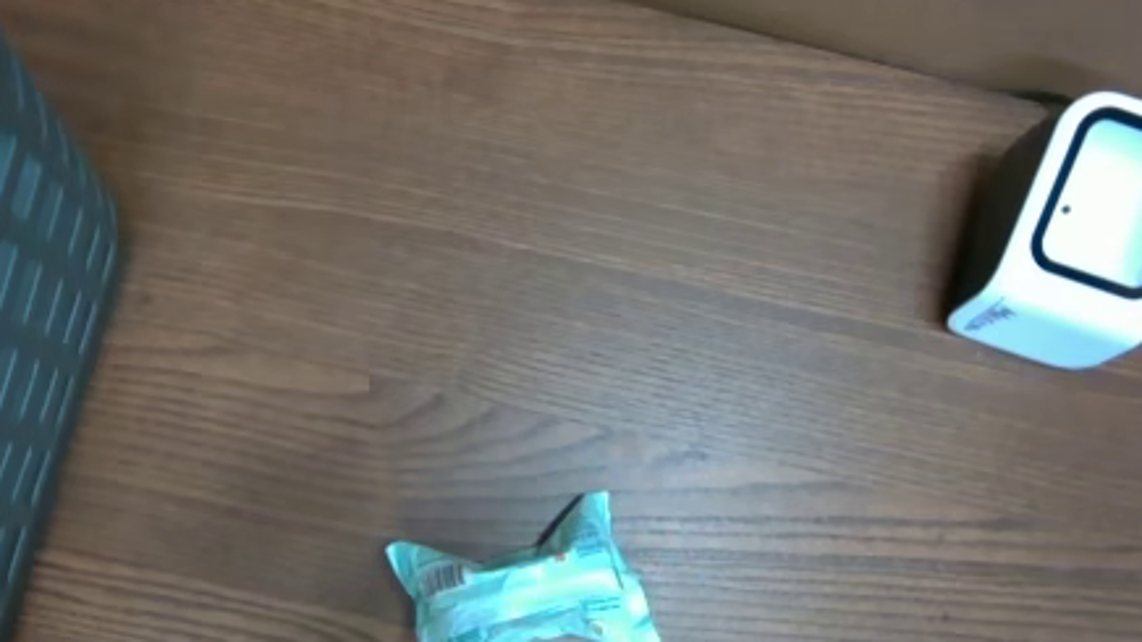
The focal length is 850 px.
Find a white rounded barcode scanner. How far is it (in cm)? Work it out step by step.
Position in the image: (1104, 182)
Edge pixels: (1033, 360), (1137, 100)
Apparent span = sqrt((1137 - 1033)^2 + (360 - 100)^2) = 280 px
Real span ≈ 14.0 cm
Distance from the camera = focal length * real span / apparent span = 850 * 14.0 / 280 = 42.5 cm
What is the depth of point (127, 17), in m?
0.482
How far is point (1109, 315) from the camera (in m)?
0.430
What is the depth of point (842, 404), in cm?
47.7
